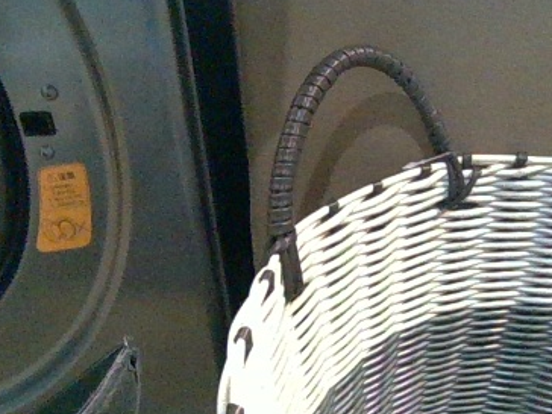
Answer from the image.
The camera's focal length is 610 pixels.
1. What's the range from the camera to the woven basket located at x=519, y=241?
0.392 m
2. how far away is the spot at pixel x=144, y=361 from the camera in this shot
0.452 m
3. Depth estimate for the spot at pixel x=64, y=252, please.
0.413 m
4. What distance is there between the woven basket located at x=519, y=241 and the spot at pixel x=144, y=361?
0.281 m
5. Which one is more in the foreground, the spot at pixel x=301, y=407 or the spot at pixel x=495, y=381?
the spot at pixel x=301, y=407
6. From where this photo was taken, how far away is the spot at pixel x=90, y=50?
0.342 m
